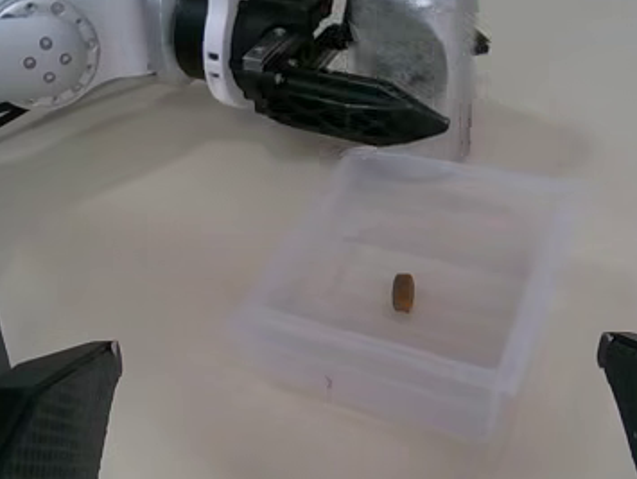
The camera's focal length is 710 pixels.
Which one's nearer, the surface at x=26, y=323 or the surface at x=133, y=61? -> the surface at x=26, y=323
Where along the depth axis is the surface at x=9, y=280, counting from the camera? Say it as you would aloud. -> thirty-two centimetres
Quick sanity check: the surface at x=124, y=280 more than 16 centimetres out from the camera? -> yes
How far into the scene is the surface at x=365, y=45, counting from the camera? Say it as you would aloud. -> thirty-two centimetres
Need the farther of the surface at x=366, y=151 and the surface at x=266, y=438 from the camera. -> the surface at x=366, y=151
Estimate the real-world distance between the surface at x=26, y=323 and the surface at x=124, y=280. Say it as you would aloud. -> five centimetres
